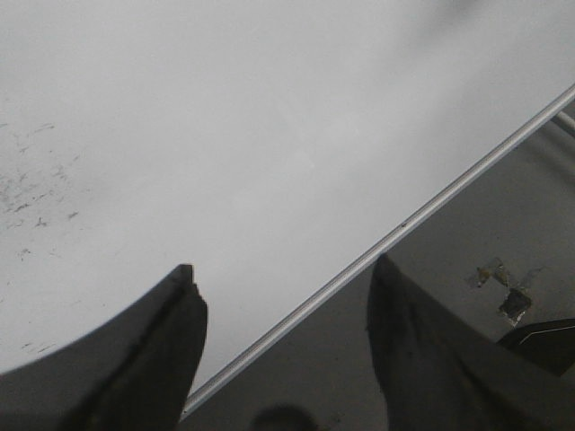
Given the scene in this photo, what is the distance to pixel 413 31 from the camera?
36.8 cm

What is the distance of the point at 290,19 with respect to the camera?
1.049ft

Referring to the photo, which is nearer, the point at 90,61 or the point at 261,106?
the point at 90,61

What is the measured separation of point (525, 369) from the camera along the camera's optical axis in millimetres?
72

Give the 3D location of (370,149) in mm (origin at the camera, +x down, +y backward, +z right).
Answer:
(-42, -398, 74)

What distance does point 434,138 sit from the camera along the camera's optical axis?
42.6 cm

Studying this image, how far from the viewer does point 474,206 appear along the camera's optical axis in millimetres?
1193

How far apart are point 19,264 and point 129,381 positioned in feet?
0.928

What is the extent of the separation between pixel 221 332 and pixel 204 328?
30.7 cm

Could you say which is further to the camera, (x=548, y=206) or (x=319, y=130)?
(x=548, y=206)

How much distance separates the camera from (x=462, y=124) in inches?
17.10

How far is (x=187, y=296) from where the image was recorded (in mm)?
104

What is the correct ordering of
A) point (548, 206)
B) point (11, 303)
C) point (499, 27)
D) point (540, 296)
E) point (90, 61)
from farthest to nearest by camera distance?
point (548, 206)
point (540, 296)
point (499, 27)
point (11, 303)
point (90, 61)

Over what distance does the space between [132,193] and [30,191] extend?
0.207 ft

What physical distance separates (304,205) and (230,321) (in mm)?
128

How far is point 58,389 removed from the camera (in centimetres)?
6.4

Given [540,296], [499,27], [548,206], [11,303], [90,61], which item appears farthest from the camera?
[548,206]

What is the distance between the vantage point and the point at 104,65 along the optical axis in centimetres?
28.0

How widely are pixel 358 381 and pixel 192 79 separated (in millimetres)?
971

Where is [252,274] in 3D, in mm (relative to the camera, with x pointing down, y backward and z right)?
(71, -398, -32)

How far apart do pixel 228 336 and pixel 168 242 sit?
4.75 inches

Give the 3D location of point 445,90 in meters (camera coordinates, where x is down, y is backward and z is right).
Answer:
(-0.097, -0.407, 0.144)

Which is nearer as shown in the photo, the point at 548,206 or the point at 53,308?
the point at 53,308
